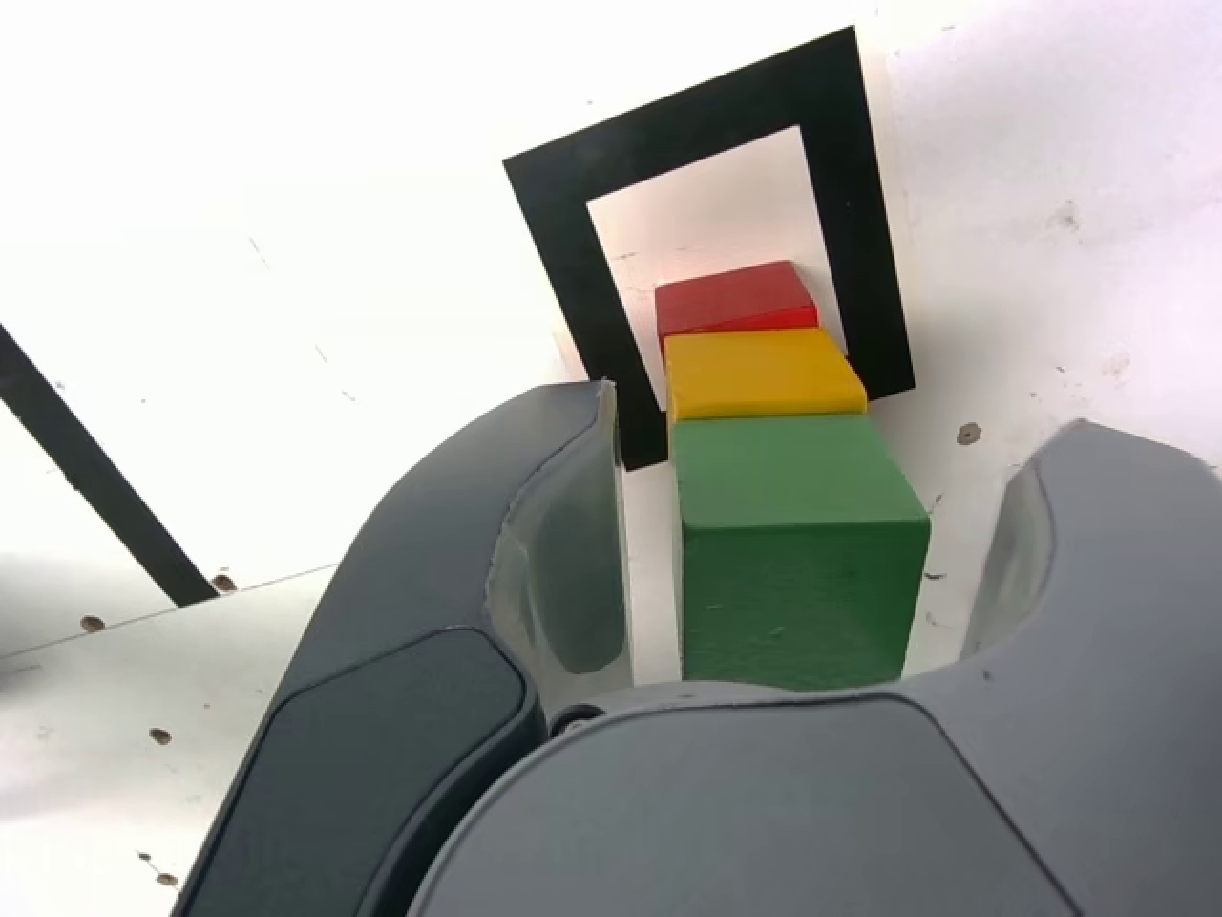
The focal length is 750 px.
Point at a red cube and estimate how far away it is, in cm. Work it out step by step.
Position in the image: (760, 297)
Endpoints: (655, 316), (805, 292)
Size in pixels = √((805 − 655)² + (316 − 292)²) = 152 px
Real size ≈ 4.0 cm
Depth = focal length × real size / size in pixels = 750 × 4.0 / 152 = 19.7 cm
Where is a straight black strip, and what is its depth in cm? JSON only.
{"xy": [27, 392], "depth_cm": 24.7}
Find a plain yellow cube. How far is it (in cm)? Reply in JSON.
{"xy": [722, 373], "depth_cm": 16.5}
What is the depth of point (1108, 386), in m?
0.234
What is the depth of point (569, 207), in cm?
21.2
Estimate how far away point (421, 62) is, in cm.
19.4
